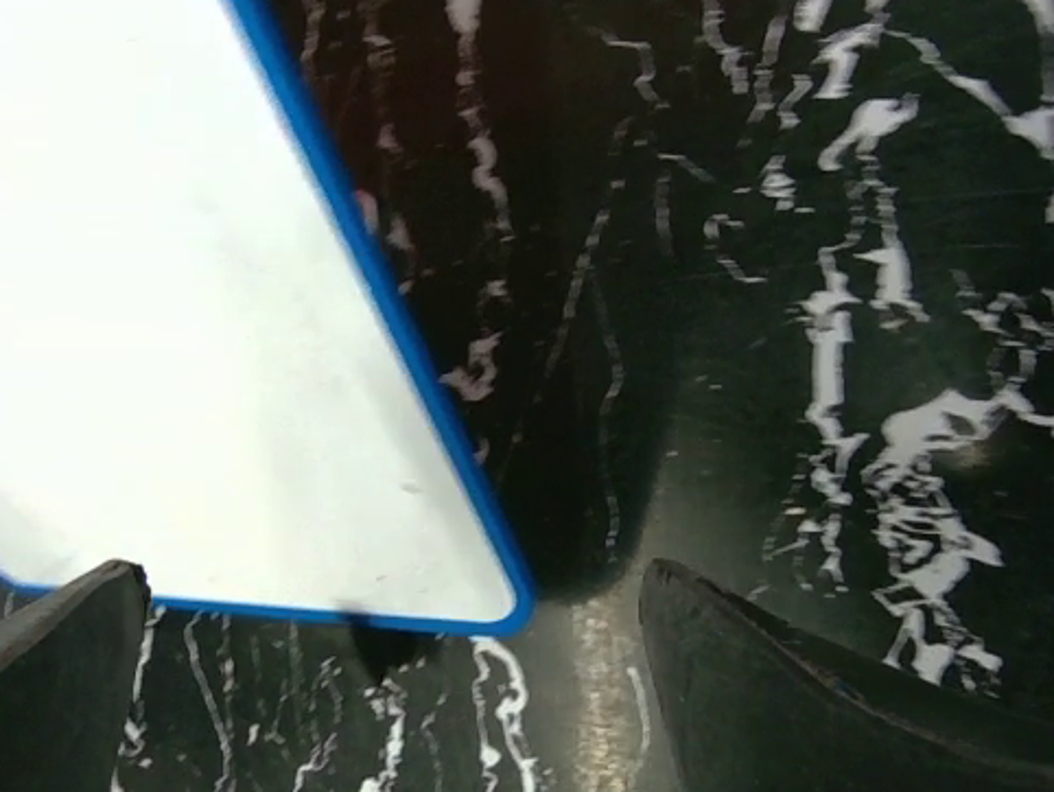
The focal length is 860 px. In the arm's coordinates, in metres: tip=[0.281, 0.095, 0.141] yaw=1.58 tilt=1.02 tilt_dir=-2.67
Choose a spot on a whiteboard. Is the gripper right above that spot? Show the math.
Whiteboard: at (44, 219)
Where the gripper would land: (659, 534)
Gap right in the image ≈ -0.117 m
Gap up in the image ≈ 0.086 m
Image right, in the arm's axes = (cos(yaw), sin(yaw)) = (cos(1.58), sin(1.58)) = (-0.009, 1.000)
Image up, in the arm's axes = (-sin(yaw), cos(yaw)) = (-1.000, -0.009)
Move = gap right * image right + gap up * image up = -0.117 * (-0.009, 1.000) + 0.086 * (-1.000, -0.009) = (-0.085, -0.118) m
Target = tip + move = (0.281, 0.095) + (-0.085, -0.118) = (0.196, -0.023) m
Length of the move = sqrt((-0.085)^2 + (-0.118)^2) = 0.145 m
Lined up (within 0.02 m)? 0.145 >= 0.02, so no
